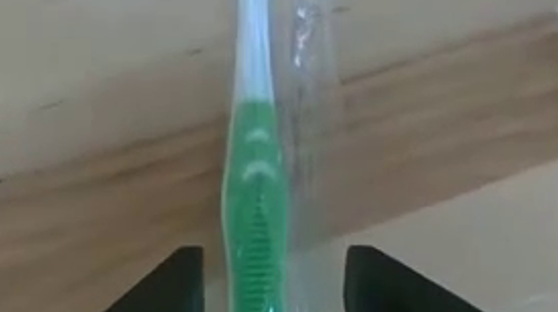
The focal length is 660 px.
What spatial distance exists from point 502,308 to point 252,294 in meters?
0.050

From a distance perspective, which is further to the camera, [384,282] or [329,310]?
[329,310]

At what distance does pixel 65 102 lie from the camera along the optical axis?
4.52 inches

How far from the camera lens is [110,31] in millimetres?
114

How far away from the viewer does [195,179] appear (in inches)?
4.73

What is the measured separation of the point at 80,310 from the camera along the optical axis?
0.394 ft

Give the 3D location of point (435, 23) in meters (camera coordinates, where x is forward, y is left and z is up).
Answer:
(0.123, -0.028, 0.024)

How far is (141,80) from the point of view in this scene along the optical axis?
0.116m

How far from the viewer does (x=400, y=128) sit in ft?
0.408

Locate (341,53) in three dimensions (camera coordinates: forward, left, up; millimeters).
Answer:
(121, -11, 19)

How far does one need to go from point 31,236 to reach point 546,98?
0.099 meters

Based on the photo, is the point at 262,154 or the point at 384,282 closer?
the point at 384,282

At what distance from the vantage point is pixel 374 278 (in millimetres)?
93

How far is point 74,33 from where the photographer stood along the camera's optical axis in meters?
0.114

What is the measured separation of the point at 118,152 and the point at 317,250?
1.63 inches

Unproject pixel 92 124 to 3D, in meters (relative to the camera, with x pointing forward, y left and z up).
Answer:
(0.116, 0.034, 0.006)

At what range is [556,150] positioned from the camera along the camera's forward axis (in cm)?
12.9

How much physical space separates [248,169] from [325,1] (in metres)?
0.033

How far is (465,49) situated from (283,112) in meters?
0.036

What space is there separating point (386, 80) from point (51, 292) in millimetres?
73

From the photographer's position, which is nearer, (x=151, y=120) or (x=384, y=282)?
(x=384, y=282)
